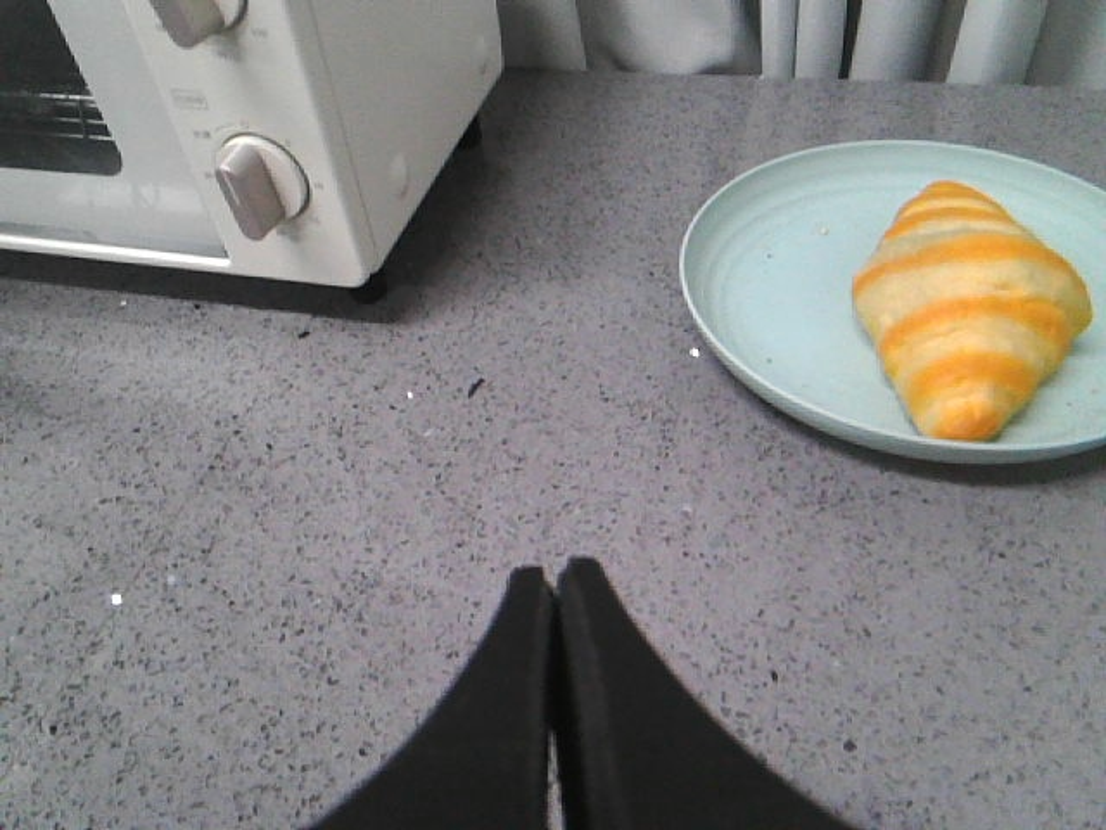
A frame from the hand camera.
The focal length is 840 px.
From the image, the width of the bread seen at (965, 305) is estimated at 79 mm.
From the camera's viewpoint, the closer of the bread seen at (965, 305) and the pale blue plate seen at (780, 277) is the bread.
